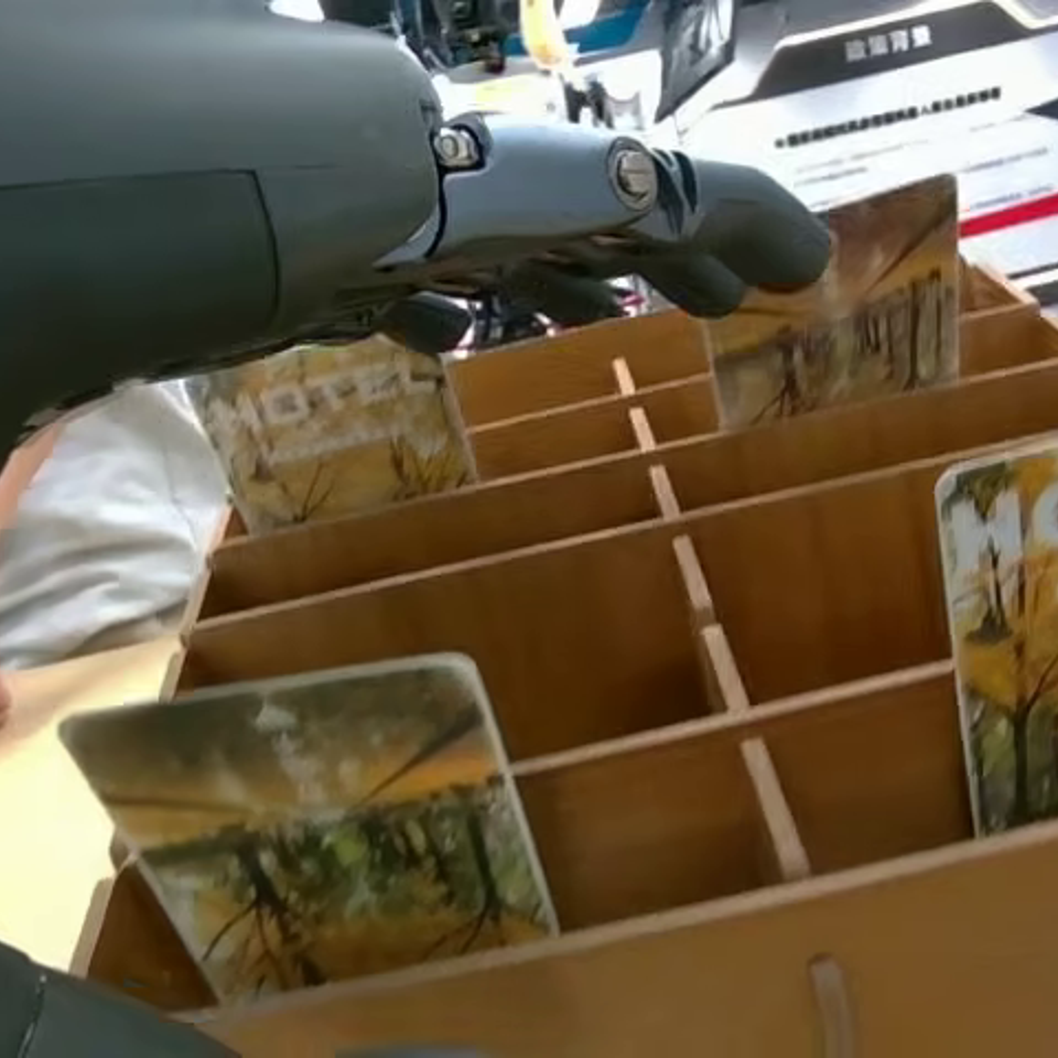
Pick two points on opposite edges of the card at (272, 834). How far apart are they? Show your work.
True span ≈ 5.1 cm
Endpoints: (142, 862), (513, 784)
Span in the image = √((513 − 142)² + (862 − 784)²) = 379 px
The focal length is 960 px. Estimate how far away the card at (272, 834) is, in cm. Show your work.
Depth = focal length × true span / span in the image = 960 × 5.1 / 379 = 12.9 cm
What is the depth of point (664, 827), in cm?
14.8
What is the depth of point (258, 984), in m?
0.14
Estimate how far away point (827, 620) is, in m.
0.20
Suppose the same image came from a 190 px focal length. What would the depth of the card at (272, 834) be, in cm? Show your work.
Depth = focal length × true span / span in the image = 190 × 5.1 / 379 = 2.6 cm
